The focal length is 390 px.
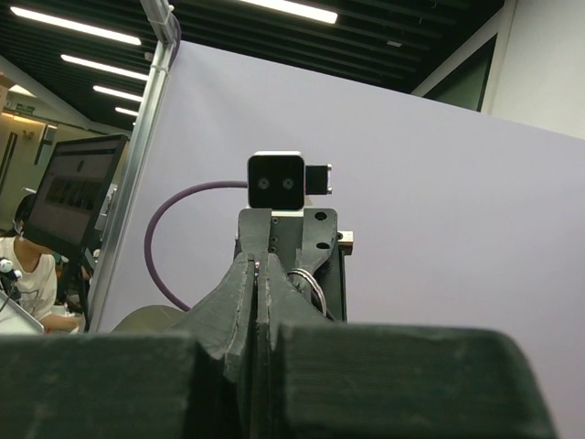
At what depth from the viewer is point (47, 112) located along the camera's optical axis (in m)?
4.74

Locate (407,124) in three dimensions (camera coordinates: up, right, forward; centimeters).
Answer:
(18.2, 21.9, 77.6)

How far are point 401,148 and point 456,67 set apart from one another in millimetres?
2195

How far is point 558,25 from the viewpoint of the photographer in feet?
5.47

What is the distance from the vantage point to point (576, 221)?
799 millimetres

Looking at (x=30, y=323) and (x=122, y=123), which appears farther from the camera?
(x=122, y=123)

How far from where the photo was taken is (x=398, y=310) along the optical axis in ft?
2.50

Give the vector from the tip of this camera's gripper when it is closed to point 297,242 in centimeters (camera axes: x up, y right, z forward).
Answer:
(0.2, 2.2, 10.4)

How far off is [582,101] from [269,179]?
60.93 inches

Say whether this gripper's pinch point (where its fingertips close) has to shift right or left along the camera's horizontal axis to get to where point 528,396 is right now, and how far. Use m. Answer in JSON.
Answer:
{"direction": "right", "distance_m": 0.038}

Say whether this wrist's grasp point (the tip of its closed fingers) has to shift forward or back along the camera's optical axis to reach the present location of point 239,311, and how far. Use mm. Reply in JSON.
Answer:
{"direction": "back", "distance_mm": 59}

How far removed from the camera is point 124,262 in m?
0.71

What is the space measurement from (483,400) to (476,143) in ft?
2.77

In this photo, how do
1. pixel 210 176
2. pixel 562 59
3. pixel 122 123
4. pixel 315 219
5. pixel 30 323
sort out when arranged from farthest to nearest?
pixel 122 123 > pixel 562 59 > pixel 210 176 > pixel 30 323 > pixel 315 219

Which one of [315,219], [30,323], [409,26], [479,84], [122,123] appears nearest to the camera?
[315,219]

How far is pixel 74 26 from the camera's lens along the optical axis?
3.33 m

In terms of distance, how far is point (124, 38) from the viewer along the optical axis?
3.40 metres

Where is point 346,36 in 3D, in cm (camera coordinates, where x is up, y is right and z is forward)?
(133.9, 39.1, 289.5)

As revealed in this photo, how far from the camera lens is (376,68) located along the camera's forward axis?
321.2 cm

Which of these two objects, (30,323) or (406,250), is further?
(406,250)

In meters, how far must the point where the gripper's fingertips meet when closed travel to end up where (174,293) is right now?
0.62

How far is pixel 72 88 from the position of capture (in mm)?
4715

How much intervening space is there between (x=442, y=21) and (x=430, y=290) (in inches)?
92.68

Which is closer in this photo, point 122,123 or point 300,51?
point 300,51

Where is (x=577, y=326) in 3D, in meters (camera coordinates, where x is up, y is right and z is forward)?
(-0.203, 0.536, 0.790)

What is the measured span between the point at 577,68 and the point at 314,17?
65.46 inches

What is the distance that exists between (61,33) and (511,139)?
427.0 centimetres
